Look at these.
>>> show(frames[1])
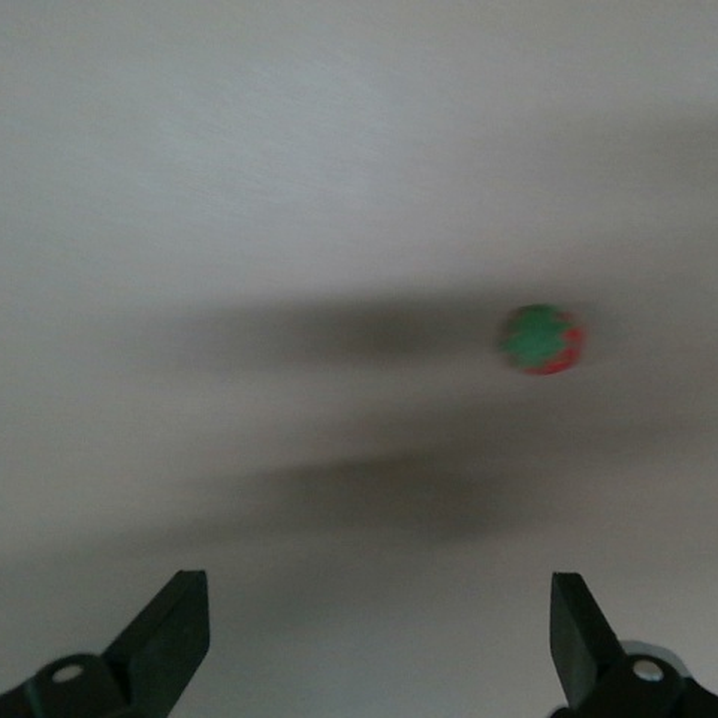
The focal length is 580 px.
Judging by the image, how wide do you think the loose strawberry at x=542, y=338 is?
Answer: 41 mm.
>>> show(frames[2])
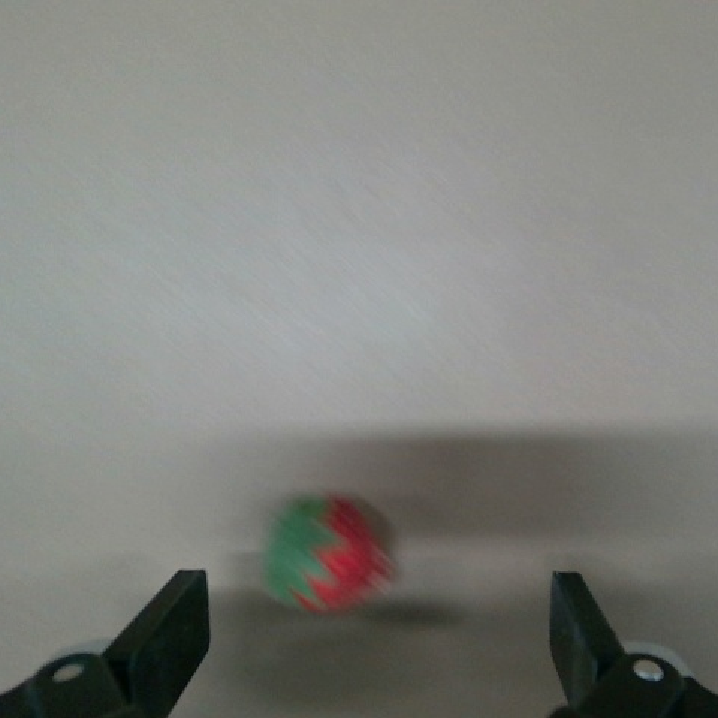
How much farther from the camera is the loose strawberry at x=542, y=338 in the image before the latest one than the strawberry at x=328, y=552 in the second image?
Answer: 106 mm.
